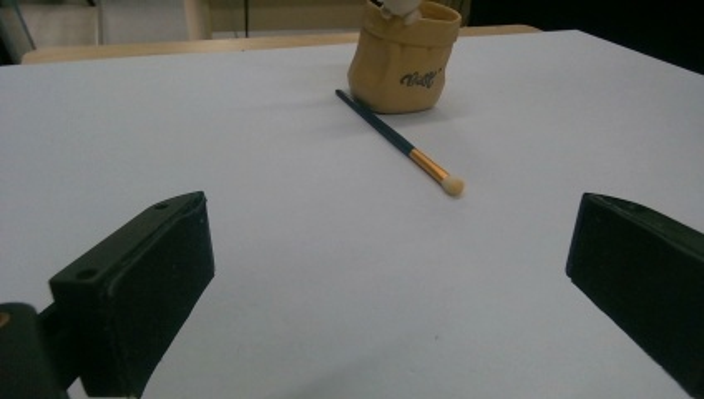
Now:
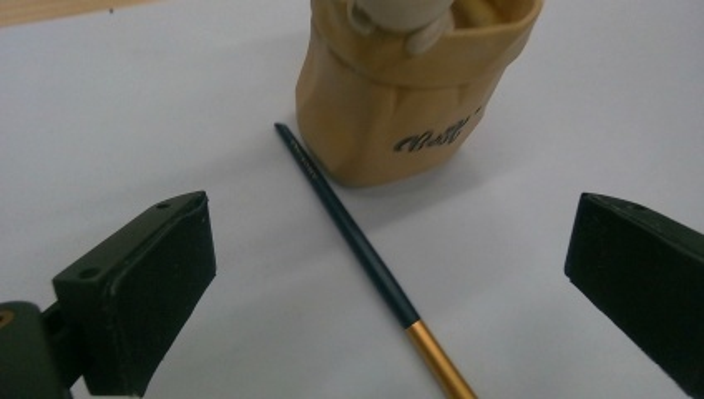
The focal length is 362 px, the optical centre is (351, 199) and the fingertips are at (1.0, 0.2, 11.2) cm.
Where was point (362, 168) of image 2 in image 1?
[385, 94]
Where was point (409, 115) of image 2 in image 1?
[406, 61]
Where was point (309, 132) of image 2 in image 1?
[355, 83]
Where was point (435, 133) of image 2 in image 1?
[419, 75]
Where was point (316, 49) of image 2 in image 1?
[362, 39]
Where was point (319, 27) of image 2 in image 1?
[366, 26]
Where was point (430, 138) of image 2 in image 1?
[417, 78]
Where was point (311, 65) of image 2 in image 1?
[359, 50]
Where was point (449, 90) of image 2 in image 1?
[423, 49]
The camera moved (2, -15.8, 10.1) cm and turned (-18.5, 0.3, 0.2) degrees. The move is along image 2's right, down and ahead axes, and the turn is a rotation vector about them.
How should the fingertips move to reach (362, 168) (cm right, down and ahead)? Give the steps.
In image 1: (385, 94)
Lens distortion: small
Corrected for the turn = (385, 94) rotated by (18.5, -0.3, -0.2) degrees = (388, -51)
Shift in y = -51 − 168 = -219 px
Pixels from centre = -51 − 199 = -250 px
Depth = (focal length × move down − pixels from centre × move ahead) ÷ shift = (362 × (-15.8) − (-250) × 10.1) ÷ (-219) = (-5719.6 − (-2525)) ÷ (-219) = -3194.6 ÷ (-219) = 14.6 cm
Right of the camera = (x − centre x) × depth ÷ focal length = (362 − 351) × 14.6 ÷ 362 = 0.4 cm
Down from the camera = (y − centre y) × depth ÷ focal length = (168 − 199) × 14.6 ÷ 362 = -1.3 cm
From the fingertips = (right, down, depth) − fingertips = (0.4, -1.3, 14.6) − (1.0, 0.2, 11.2) = (-0.6, -1.5, 3.4) cm
Between the fingers? no
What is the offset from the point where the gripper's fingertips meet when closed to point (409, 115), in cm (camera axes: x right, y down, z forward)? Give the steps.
In image 1: (406, 61)
Lens distortion: small
Corrected for the turn = (406, 61) rotated by (18.5, -0.3, -0.2) degrees = (414, -98)
Shift in y = -98 − 115 = -213 px
Pixels from centre = -98 − 199 = -297 px
Depth = (focal length × move down − pixels from centre × move ahead) ÷ shift = (362 × (-15.8) − (-297) × 10.1) ÷ (-213) = (-5719.6 − (-2999.7)) ÷ (-213) = -2719.9 ÷ (-213) = 12.8 cm
Right of the camera = (x − centre x) × depth ÷ focal length = (409 − 351) × 12.8 ÷ 362 = 2.1 cm
Down from the camera = (y − centre y) × depth ÷ focal length = (115 − 199) × 12.8 ÷ 362 = -3.0 cm
From the fingertips = (right, down, depth) − fingertips = (2.1, -3.0, 12.8) − (1.0, 0.2, 11.2) = (1.1, -3.2, 1.6) cm
Between the fingers? no
